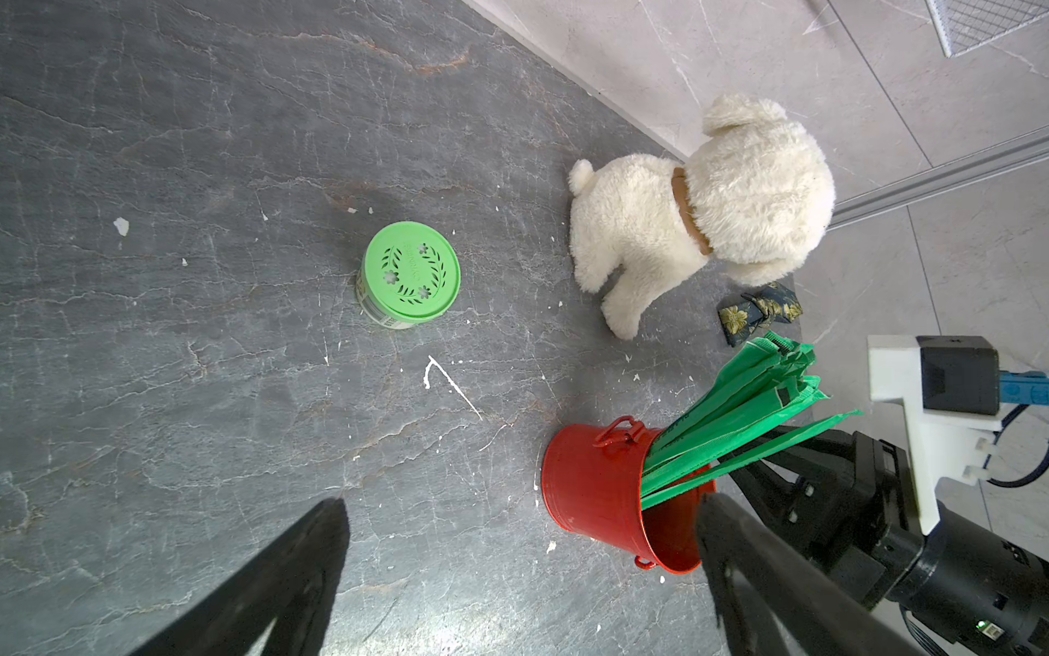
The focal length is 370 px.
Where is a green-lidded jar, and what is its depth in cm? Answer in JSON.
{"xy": [411, 275], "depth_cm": 25.4}
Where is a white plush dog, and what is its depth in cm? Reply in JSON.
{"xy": [710, 216], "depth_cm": 32.3}
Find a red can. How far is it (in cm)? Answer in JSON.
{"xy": [590, 488], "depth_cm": 28.5}
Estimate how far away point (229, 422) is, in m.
0.22
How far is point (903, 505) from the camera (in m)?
0.20
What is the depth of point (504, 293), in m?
0.35
